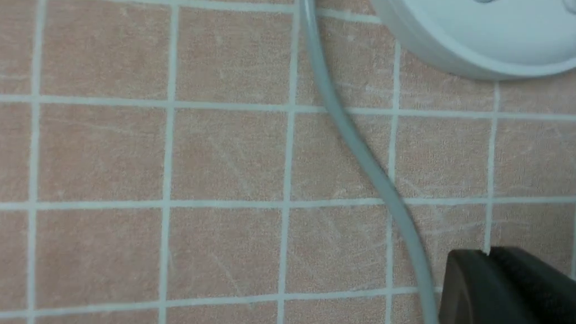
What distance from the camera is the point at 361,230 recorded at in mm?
235

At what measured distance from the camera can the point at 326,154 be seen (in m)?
0.23

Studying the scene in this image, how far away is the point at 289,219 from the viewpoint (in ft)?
0.75

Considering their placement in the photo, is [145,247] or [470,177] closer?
[145,247]

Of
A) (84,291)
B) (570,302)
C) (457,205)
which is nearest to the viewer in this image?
(570,302)

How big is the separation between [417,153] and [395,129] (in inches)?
0.64

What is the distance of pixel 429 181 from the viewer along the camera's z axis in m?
0.24

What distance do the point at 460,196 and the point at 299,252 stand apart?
0.08 meters

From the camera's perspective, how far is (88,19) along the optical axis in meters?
0.20

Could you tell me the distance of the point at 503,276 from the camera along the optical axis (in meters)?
0.10

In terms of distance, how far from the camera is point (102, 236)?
0.21 metres

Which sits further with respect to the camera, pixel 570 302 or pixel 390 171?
pixel 390 171

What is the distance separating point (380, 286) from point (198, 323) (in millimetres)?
86

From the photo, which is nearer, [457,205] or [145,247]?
[145,247]

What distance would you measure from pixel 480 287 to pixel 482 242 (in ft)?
0.54

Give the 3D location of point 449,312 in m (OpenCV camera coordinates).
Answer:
(0.036, 0.034, 0.114)

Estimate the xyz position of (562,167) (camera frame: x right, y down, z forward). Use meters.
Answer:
(0.140, 0.003, 0.257)

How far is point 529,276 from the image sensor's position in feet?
0.33

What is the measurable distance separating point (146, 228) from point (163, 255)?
1.4 centimetres

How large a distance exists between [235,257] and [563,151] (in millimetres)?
173

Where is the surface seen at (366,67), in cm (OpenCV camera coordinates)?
(3.6, -4.3, 23.1)

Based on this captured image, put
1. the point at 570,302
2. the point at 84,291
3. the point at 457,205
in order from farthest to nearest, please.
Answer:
the point at 457,205, the point at 84,291, the point at 570,302

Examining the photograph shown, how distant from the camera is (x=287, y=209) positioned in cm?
22.8
